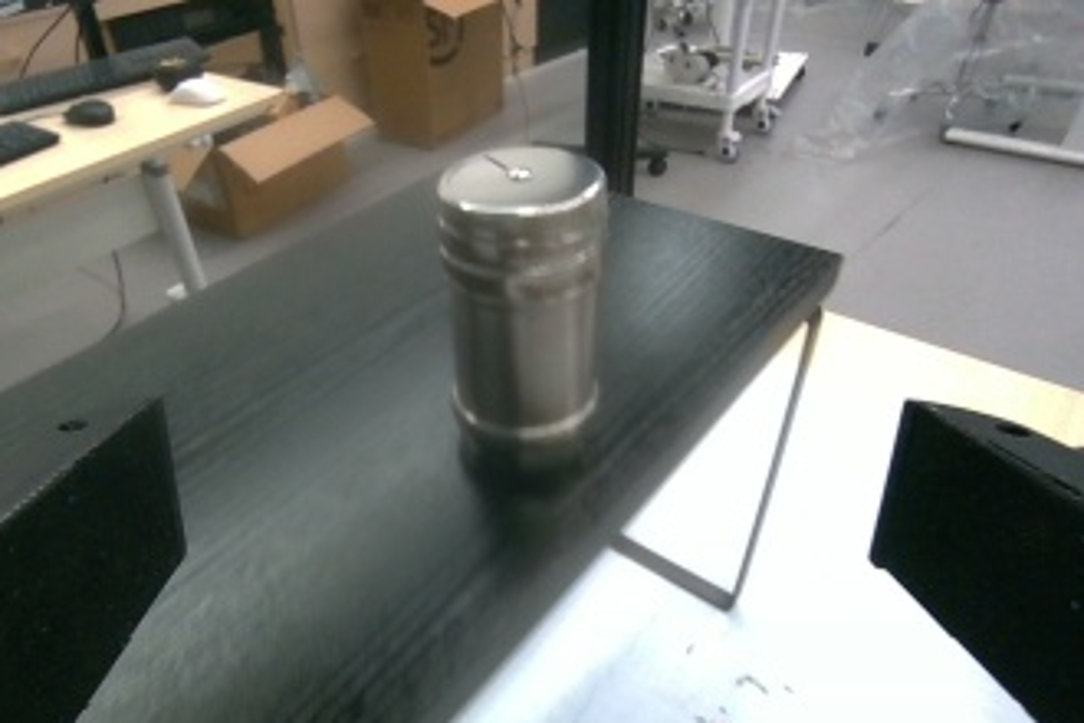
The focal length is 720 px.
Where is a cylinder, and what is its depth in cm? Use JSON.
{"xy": [520, 310], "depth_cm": 17.0}
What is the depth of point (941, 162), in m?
2.373
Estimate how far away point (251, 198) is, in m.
2.228
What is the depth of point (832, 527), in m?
0.447
